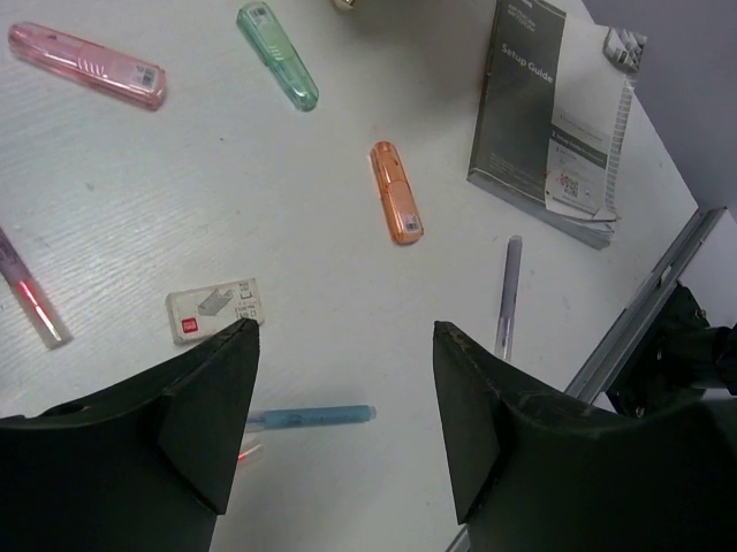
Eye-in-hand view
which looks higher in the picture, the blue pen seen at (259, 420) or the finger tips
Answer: the finger tips
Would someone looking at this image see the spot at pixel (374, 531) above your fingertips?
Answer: no
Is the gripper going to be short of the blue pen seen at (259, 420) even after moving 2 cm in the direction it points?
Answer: yes
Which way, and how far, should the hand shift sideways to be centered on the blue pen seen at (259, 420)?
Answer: left 5.9 cm
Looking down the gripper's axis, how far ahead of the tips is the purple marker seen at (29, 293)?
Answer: 6.6 cm
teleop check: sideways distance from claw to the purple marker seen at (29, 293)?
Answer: left 17.5 cm
